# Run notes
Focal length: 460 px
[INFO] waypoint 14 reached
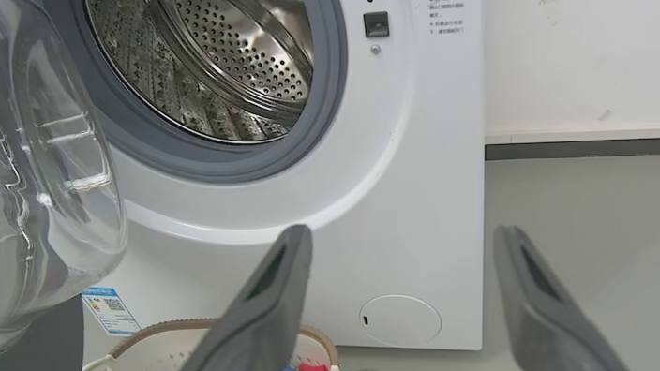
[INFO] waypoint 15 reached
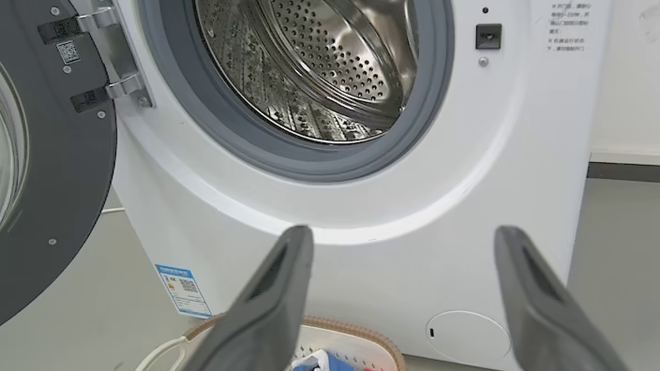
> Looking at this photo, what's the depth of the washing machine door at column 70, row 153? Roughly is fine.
54 centimetres
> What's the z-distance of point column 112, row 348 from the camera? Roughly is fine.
83 centimetres
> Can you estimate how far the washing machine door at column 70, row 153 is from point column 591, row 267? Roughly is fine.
81 centimetres
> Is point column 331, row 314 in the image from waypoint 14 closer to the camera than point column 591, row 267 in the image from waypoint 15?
Yes
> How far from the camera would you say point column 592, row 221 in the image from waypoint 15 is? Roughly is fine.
89 centimetres
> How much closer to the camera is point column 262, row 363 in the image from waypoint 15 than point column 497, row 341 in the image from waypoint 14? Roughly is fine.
58 centimetres
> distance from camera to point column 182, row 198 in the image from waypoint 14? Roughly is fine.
61 centimetres
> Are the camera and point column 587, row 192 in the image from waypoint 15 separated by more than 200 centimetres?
No
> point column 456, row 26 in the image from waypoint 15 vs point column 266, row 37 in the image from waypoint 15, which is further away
Point column 266, row 37 in the image from waypoint 15
